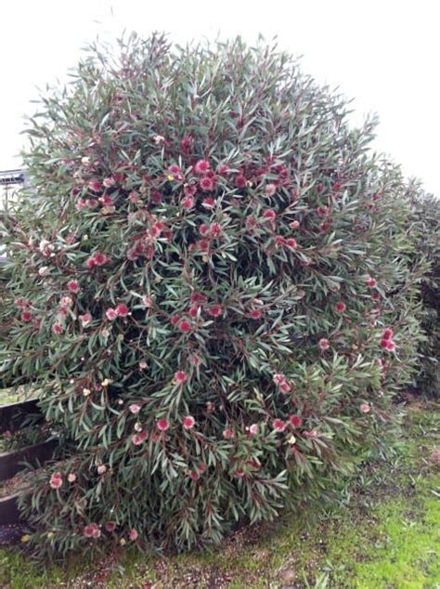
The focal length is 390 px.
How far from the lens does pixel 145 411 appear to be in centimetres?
154

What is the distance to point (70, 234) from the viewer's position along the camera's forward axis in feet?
5.04

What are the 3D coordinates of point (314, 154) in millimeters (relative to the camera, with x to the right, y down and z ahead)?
(410, -609, 1718)

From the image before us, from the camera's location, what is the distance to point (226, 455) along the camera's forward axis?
150cm

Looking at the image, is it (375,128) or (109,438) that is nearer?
(109,438)

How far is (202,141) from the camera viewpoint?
5.16ft

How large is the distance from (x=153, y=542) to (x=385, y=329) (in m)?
1.44

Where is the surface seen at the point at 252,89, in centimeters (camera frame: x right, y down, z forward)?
(14, -85, 163)

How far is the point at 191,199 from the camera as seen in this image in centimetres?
148

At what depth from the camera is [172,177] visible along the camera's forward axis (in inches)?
57.3

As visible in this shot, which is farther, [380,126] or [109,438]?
[380,126]

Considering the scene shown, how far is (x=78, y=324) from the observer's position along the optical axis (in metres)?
1.55

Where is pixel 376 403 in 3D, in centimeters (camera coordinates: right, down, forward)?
(82, 57, 206)

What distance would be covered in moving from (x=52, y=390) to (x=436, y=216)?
3.74m

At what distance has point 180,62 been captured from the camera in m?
1.66

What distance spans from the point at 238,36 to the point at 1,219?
1314 millimetres

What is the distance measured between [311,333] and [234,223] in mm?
598

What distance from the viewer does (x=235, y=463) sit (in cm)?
152

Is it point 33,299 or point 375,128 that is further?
point 375,128

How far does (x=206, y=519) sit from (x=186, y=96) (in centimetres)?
172

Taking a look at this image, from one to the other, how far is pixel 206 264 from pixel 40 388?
0.87 metres
